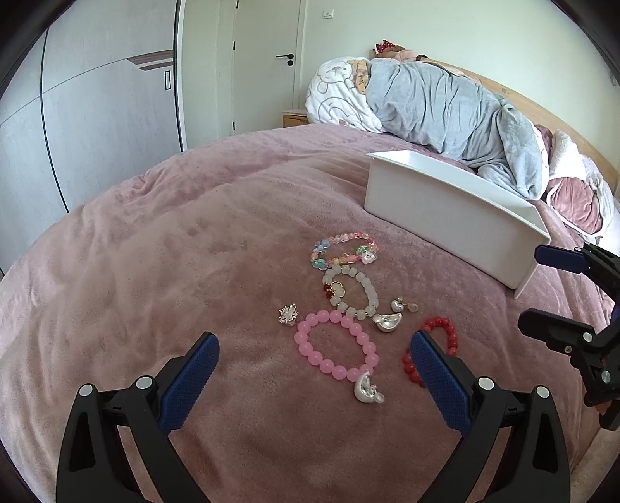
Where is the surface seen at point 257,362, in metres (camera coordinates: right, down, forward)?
(-0.043, 0.076, 0.176)

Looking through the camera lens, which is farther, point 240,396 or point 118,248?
point 118,248

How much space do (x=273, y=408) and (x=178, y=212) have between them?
0.958 ft

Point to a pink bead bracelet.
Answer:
[335,350]

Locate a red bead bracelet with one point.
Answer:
[449,331]

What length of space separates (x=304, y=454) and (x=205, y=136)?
2642 mm

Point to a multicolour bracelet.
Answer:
[343, 249]

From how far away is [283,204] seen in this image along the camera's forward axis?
340 millimetres

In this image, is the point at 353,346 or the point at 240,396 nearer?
the point at 240,396

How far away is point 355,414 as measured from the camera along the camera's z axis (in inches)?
5.99

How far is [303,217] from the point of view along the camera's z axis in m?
0.32

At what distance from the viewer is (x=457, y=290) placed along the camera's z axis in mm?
248

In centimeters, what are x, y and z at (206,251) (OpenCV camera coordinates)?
(-12.1, -1.8, 25.4)

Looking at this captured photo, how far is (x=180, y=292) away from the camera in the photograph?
0.689 ft

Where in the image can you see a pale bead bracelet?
(351, 289)

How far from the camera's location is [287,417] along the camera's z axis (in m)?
0.15

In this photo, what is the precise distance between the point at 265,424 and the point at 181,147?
1.79m

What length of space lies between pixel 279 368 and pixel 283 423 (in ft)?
0.15

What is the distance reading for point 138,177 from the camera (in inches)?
14.13

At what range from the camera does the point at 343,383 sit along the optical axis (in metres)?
0.17

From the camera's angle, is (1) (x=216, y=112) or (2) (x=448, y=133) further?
(1) (x=216, y=112)

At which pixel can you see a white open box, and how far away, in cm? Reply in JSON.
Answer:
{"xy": [453, 217], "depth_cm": 27.7}
